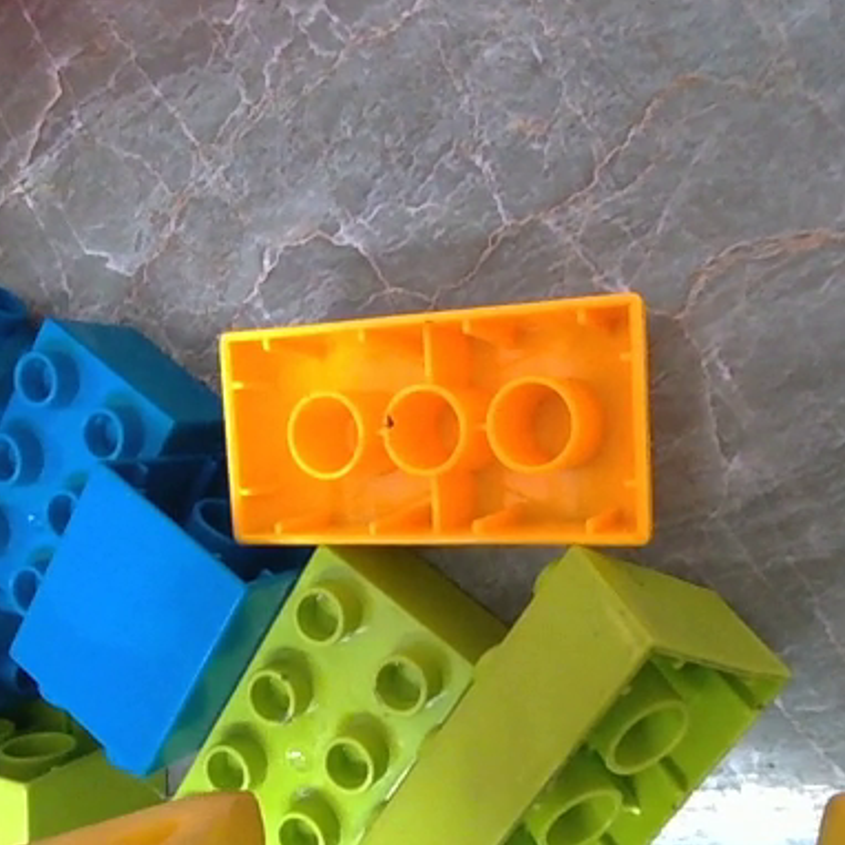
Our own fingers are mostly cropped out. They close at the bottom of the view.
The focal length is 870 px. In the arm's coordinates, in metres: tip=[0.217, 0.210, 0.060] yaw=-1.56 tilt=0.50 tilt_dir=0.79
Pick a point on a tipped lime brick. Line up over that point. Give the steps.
Tipped lime brick: pixel (531, 762)
Spot straight below the gripper: (599, 764)
Error right in the image ~ -0.006 m
Error up in the image ~ 0.003 m
Image right, in the arm's axes = (cos(yaw), sin(yaw)) = (cos(-1.56), sin(-1.56)) = (0.011, -1.000)
Image up, in the arm's axes = (-sin(yaw), cos(yaw)) = (1.000, 0.011)
Move = error right * image right + error up * image up = -0.006 * (0.011, -1.000) + 0.003 * (1.000, 0.011) = (0.003, 0.006) m
New position = tip + move = (0.217, 0.210) + (0.003, 0.006) = (0.220, 0.216) m
Length of the move = sqrt(0.003**2 + 0.006**2) = 0.007 m
Lined up before the move (within 0.02 m)? 0.007 < 0.02, so yes
